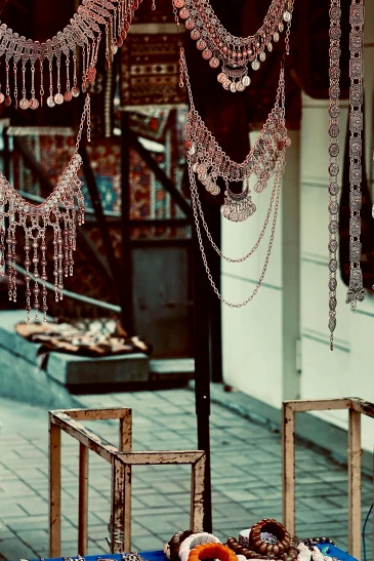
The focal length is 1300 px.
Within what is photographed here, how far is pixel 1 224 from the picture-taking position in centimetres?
464

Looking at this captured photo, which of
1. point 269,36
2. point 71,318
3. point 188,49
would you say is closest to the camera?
point 269,36

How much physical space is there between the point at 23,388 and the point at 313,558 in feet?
22.4

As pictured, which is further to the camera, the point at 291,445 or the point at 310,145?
the point at 310,145

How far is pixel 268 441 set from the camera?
28.3 ft

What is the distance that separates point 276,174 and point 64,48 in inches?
34.0

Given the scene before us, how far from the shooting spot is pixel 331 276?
3.82 metres

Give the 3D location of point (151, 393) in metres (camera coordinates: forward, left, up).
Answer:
(10.17, 0.28, -0.88)

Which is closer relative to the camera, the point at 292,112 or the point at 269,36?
the point at 269,36

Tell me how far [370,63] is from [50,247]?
4917 mm

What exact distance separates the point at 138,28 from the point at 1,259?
3.33 m

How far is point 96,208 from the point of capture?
34.0ft

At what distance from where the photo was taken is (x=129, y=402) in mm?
9789

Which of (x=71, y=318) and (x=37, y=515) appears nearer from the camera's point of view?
(x=37, y=515)

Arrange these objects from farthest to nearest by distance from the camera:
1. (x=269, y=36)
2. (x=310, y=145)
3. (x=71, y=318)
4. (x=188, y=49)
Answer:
(x=71, y=318) > (x=310, y=145) > (x=188, y=49) > (x=269, y=36)

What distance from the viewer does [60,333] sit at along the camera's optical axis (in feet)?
35.0

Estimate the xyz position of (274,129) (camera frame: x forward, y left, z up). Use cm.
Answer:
(461, -31, 53)

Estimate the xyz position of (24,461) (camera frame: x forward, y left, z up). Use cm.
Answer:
(807, 102, -113)

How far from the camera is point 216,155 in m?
4.74

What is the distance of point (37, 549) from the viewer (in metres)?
6.28

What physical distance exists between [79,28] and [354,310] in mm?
1336

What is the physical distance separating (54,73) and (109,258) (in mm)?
4433

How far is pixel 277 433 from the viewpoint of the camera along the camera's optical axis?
8859 mm
